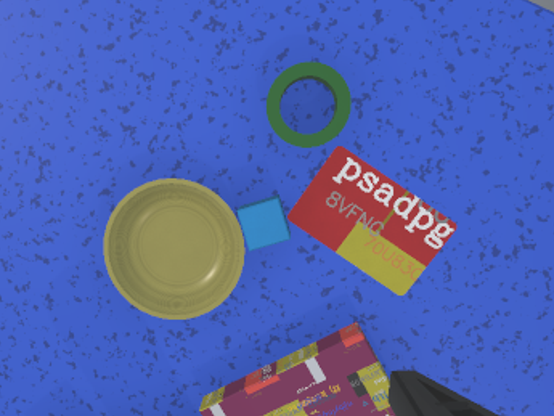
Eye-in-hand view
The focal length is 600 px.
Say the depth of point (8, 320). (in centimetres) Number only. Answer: 38.0
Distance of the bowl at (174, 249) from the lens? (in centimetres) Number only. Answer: 36.9
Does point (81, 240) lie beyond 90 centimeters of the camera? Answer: no
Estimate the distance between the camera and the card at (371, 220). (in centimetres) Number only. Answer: 36.9
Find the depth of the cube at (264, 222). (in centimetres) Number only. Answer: 34.6
